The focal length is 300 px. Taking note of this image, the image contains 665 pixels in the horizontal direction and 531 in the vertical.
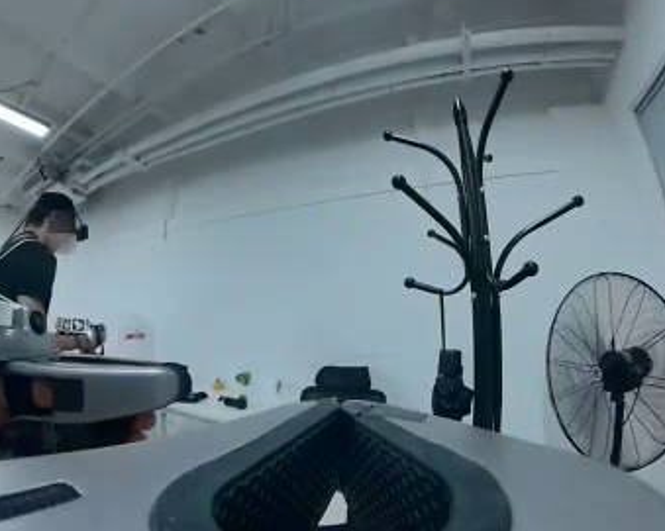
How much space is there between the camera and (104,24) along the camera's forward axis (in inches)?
68.33

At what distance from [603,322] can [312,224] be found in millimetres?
1744

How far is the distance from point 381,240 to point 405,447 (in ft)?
5.94

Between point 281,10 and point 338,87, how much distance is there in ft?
2.91

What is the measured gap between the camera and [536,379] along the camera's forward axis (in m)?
1.35

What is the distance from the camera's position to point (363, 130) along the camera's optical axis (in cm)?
207.3

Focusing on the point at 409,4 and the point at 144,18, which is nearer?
the point at 409,4

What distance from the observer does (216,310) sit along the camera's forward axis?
222.9 centimetres

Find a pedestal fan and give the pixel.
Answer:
(618, 367)

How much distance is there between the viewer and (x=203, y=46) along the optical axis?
2.16 m

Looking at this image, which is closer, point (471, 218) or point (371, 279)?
point (471, 218)

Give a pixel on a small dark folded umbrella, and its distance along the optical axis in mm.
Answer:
[452,386], 462 mm

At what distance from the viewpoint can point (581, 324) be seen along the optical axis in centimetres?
97.7

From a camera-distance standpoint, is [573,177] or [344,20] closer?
[573,177]

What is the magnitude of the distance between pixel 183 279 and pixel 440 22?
2893 millimetres

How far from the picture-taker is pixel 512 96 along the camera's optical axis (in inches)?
66.69

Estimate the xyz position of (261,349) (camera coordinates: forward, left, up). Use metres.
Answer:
(2.010, 0.491, -0.589)

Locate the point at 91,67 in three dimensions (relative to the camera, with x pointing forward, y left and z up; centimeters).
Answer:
(208.0, 237.6, 189.1)

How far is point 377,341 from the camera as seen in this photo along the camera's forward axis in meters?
1.73
